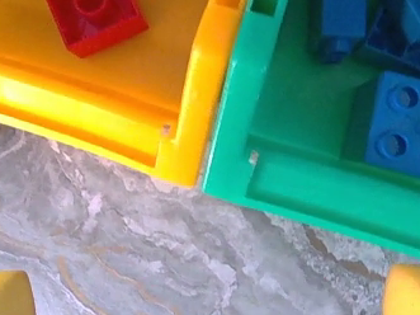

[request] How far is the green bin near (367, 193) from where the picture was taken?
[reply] 0.160 metres
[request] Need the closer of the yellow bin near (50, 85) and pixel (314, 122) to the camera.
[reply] The yellow bin near (50, 85)
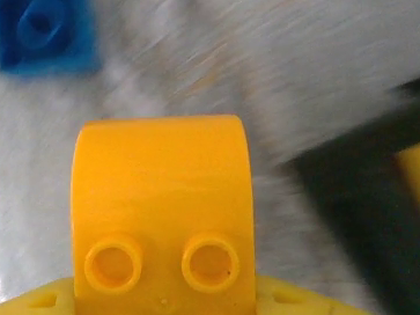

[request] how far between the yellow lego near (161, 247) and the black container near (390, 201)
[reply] 0.072 metres
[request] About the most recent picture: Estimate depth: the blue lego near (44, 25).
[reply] 0.143 metres
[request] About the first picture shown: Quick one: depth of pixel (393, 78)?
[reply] 0.163 metres
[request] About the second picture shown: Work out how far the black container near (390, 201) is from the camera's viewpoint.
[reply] 0.123 metres
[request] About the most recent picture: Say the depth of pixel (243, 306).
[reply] 0.078 metres
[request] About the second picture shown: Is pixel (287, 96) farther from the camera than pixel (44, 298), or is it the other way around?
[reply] Pixel (287, 96)
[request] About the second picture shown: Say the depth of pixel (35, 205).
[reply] 0.161 metres
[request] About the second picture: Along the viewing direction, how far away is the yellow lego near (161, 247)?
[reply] 0.076 metres
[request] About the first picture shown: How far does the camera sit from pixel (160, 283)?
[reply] 0.211 metres
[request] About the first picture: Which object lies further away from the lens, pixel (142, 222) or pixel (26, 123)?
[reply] Pixel (142, 222)
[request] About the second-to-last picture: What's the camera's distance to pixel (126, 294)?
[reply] 0.212 metres
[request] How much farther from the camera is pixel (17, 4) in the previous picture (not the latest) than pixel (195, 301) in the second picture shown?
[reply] 0.131 metres
